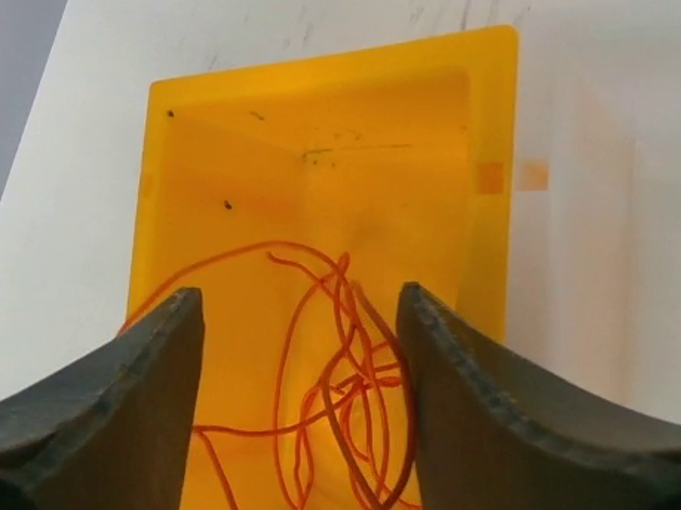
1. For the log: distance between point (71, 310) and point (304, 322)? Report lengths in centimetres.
16.3 cm.
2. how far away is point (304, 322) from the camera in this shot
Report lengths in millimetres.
255 mm.
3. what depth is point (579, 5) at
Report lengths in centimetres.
21.1 cm.
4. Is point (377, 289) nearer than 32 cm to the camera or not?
Yes.
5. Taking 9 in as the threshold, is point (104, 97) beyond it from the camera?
Yes.
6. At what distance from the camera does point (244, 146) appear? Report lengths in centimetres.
22.3 cm.
